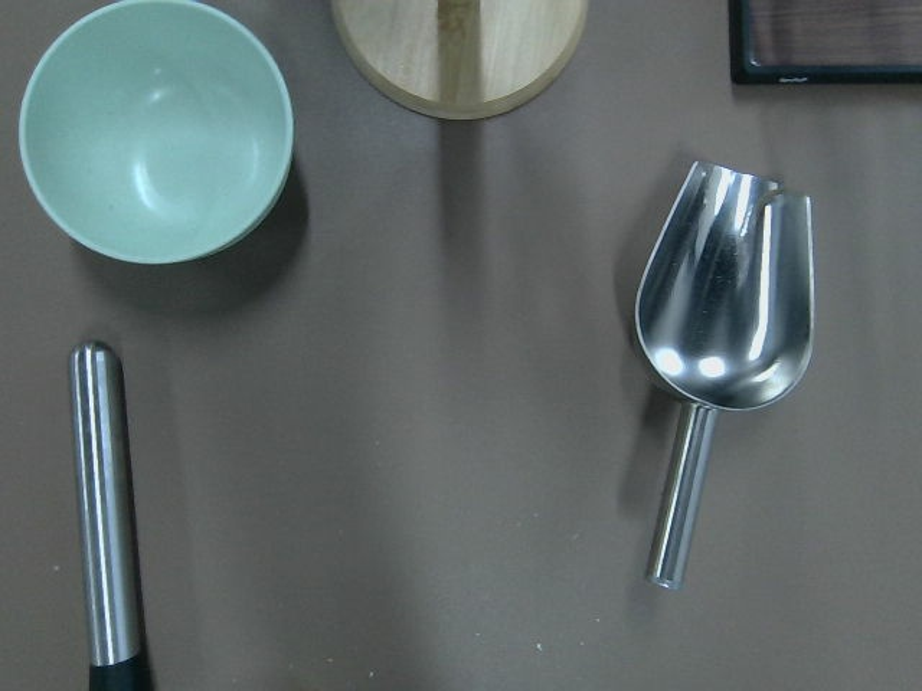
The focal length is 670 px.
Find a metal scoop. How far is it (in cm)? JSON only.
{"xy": [725, 295], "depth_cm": 37.6}
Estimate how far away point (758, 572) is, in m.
0.391
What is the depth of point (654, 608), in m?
0.388
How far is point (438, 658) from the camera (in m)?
0.382
